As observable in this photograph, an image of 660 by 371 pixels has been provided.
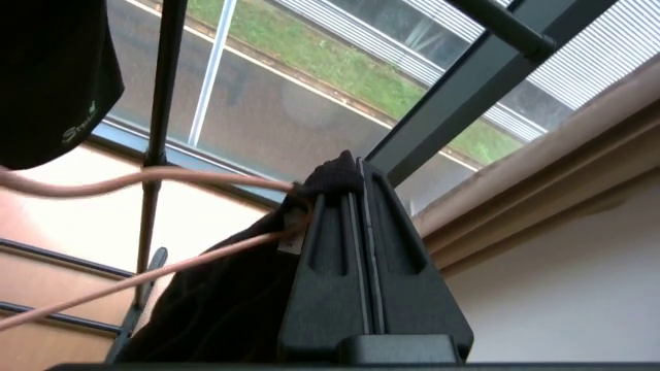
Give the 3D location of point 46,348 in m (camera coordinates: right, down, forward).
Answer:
(-0.735, 0.431, 0.880)

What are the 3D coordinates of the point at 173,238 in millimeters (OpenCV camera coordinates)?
(-530, 182, 1178)

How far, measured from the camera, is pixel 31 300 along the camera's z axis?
0.91 meters

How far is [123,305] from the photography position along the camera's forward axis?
101.1 centimetres

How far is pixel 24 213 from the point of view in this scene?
0.99m

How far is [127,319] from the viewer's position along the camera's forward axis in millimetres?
993

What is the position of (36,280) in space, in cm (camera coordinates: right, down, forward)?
(-81.2, 26.6, 93.7)

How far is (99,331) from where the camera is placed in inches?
37.42

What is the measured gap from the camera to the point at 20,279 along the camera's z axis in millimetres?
921

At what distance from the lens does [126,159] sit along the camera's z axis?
123.3 centimetres

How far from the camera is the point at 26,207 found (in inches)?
39.55

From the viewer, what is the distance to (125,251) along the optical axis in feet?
3.54
